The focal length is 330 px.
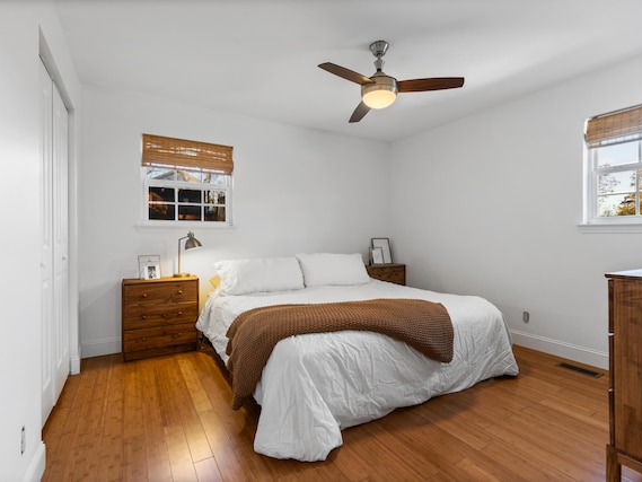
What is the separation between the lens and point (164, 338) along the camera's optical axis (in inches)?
121

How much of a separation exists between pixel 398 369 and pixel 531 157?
2.51 meters

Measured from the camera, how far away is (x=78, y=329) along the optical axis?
2.94 meters

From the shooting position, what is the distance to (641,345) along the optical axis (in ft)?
4.43

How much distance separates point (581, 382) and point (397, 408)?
1.53 metres

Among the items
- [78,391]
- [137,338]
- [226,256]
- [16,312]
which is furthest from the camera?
[226,256]

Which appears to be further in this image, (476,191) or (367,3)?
(476,191)

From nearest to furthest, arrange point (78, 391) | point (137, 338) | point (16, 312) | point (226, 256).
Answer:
point (16, 312)
point (78, 391)
point (137, 338)
point (226, 256)

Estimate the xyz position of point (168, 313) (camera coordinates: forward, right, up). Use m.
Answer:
(3.06, -1.40, -0.66)

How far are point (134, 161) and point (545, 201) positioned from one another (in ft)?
13.0

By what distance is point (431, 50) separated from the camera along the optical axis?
97.7 inches

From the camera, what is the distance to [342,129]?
4.30m

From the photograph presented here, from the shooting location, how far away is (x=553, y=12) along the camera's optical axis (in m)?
2.07

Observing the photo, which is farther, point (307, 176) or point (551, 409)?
point (307, 176)

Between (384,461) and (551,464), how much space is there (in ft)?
2.68

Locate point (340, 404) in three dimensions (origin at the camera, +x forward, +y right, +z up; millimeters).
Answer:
(1859, 108, -914)

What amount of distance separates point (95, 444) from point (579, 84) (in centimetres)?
437

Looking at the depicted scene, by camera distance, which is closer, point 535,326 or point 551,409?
point 551,409

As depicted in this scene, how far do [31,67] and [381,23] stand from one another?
192cm

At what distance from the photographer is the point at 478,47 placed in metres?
2.44

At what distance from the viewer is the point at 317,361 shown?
1821mm

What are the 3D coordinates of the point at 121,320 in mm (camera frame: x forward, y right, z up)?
(3186, -1901, -754)

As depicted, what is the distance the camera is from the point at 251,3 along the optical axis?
6.52 feet
